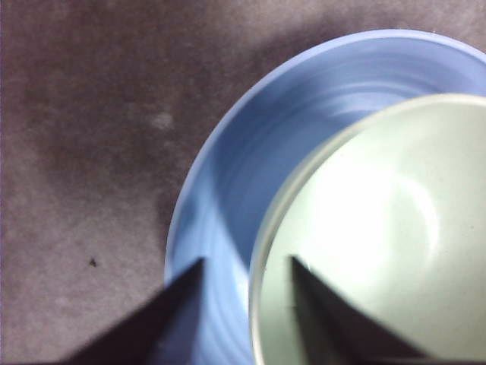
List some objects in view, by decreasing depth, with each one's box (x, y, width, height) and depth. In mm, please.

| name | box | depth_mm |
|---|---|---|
| pale green bowl | [250, 94, 236, 271] | 168 |
| blue bowl | [165, 30, 321, 335] | 149 |

